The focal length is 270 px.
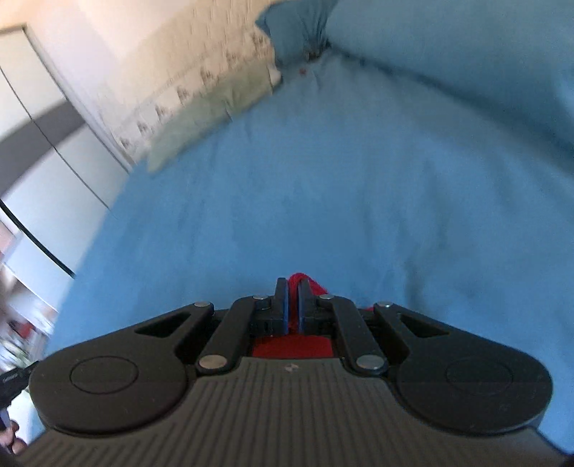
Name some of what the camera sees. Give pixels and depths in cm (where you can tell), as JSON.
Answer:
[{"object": "patterned headboard cushion", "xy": [201, 83]}, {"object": "blue duvet", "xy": [466, 47], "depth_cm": 19.4}, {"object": "red garment", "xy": [297, 280]}]

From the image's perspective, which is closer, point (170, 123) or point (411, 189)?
point (411, 189)

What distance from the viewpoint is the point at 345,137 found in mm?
343

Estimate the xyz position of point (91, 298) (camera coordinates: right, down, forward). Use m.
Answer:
(-0.450, 0.160, 0.463)

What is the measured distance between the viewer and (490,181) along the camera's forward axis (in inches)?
7.02

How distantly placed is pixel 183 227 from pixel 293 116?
0.290 m

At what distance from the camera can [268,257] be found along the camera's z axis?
0.883 feet

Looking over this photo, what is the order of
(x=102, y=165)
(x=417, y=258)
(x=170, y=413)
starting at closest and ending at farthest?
(x=170, y=413), (x=417, y=258), (x=102, y=165)

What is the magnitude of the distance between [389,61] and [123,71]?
1.295 m

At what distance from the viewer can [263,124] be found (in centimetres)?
55.5

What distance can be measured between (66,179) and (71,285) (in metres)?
0.676

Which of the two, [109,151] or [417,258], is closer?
[417,258]

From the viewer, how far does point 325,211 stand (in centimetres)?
27.0

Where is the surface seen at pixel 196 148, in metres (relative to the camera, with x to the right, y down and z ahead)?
(-0.280, -0.229, 0.728)

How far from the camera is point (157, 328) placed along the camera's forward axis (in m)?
0.073

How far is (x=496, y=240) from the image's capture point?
15.0 cm

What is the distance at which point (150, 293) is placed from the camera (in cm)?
34.4

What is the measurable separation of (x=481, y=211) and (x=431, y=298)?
0.083m
